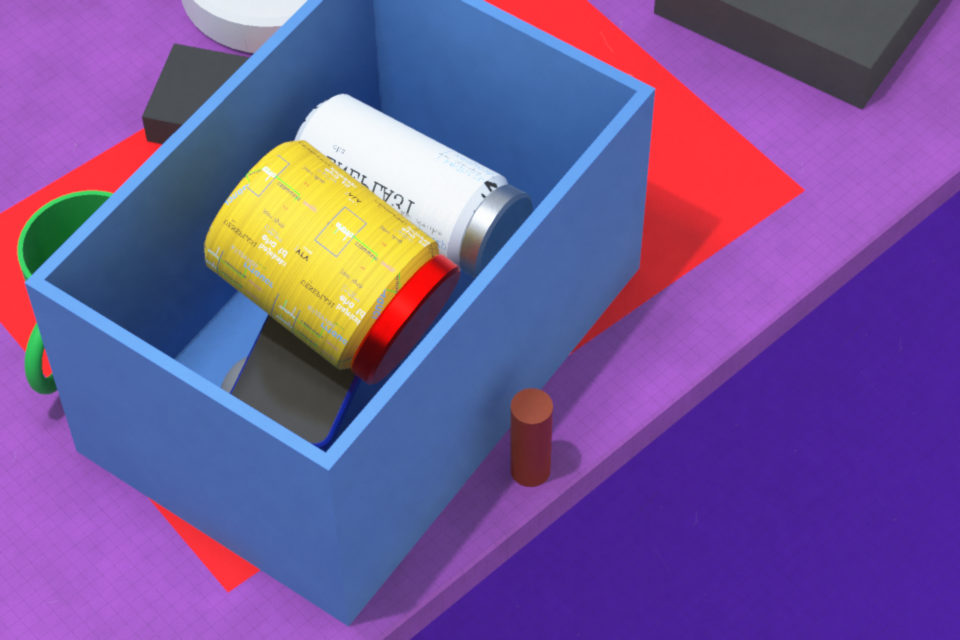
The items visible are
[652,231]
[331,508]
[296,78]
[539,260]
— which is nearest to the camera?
[331,508]

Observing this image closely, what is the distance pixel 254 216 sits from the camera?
1.158 metres

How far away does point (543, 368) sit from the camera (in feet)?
4.224

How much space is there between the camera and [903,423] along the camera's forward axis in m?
2.347

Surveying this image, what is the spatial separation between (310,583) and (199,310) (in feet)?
0.658

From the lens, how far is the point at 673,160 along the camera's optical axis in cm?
140.2

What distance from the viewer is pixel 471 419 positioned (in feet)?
4.007

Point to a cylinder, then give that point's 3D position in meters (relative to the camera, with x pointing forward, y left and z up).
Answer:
(531, 437), at (1.220, -0.029, -0.066)

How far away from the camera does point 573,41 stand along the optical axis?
1.460 meters

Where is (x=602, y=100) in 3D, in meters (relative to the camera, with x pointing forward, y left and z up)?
(1.239, -0.070, 0.125)

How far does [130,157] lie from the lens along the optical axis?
140.7 centimetres

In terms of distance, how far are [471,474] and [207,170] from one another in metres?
0.232

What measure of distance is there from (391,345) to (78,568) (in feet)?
0.775

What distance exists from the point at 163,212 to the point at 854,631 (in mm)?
1197

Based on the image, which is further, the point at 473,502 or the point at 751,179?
the point at 751,179

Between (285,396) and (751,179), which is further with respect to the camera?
(751,179)

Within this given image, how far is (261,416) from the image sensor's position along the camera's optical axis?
1093 mm

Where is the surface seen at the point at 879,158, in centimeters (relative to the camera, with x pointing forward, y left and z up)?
(140.2, -25.7, 10.4)
